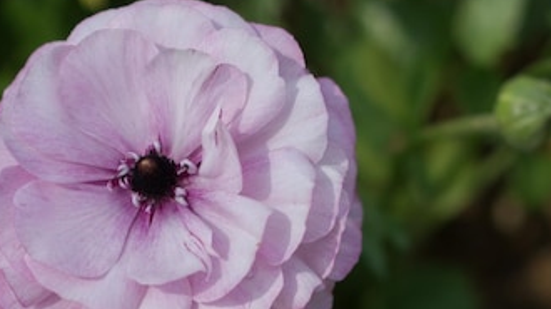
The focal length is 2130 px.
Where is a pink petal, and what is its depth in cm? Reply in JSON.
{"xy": [52, 124], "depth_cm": 40.7}
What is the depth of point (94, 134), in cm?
41.5
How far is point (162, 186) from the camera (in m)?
0.415
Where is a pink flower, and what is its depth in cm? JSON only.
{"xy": [161, 202], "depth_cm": 41.5}
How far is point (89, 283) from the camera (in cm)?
40.1
